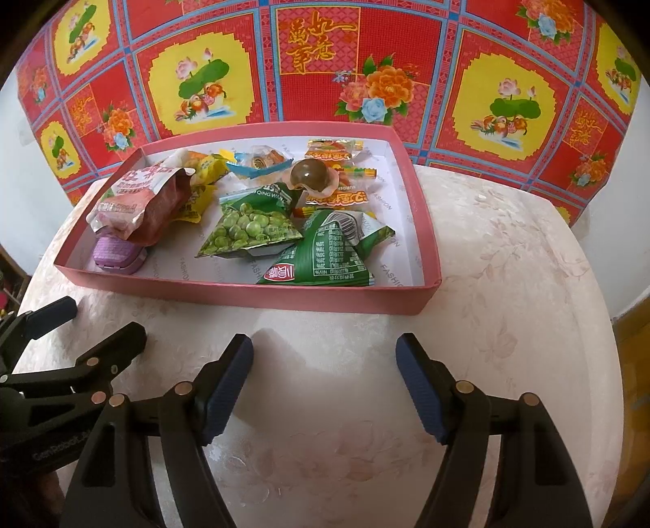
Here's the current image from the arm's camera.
[request] Camera-to-spot at (475, 267) range?
[reply] 15.0 cm
[request] What's the distance from my viewpoint to the spot at (224, 356)?
[reply] 9.0 cm
[request] Camera-to-spot at (261, 299) range?
[reply] 11.9 cm
[request] How far away does the spot at (258, 158) sit from the point where this was shot?
[reply] 16.3 cm
[request] Determine whether the spot at (331, 111) is located at a distance greater than 8 cm from the camera.
[reply] yes
[request] Can you measure the spot at (331, 111) to the spot at (258, 158)?
[reply] 8.8 cm
[request] Determine whether the spot at (416, 282) is positioned at a distance of less than 10 cm from the camera.
[reply] no
[request] Distance of the spot at (501, 337) from camera < 5 cm?
[reply] no
